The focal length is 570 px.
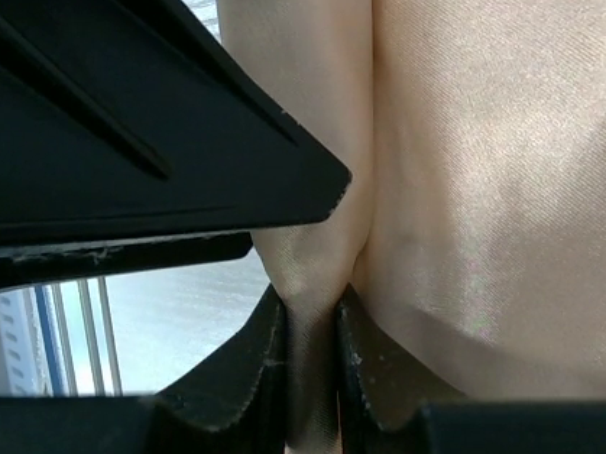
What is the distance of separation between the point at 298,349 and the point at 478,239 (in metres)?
0.047

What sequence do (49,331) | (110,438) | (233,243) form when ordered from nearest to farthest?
1. (110,438)
2. (233,243)
3. (49,331)

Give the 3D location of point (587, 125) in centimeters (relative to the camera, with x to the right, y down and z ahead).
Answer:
(5.3, -1.9, 10.3)

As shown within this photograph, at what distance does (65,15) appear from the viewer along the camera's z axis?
91 mm

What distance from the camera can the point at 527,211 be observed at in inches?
4.50

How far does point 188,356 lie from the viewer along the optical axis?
8.40 inches

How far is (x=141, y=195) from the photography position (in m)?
0.092

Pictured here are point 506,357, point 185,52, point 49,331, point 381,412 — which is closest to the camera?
point 381,412

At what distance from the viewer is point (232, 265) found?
0.608 ft

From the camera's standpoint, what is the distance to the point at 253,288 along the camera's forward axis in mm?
180

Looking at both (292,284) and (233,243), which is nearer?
(292,284)

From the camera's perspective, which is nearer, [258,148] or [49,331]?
[258,148]

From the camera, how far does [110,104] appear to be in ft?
0.300

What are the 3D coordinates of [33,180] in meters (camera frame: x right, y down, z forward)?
(-0.040, -0.007, 0.085)

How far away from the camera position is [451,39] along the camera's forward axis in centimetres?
11.9

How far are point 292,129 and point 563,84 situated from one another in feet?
0.171

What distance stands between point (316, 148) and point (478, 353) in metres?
0.061

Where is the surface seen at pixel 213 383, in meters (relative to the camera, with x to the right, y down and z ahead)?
(-0.014, 0.024, 0.089)

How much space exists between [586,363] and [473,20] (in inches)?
2.89

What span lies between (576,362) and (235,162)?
0.079m

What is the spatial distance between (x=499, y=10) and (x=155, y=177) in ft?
0.245

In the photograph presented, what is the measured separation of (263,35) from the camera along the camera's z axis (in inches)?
5.06

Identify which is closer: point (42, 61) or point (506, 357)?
point (42, 61)
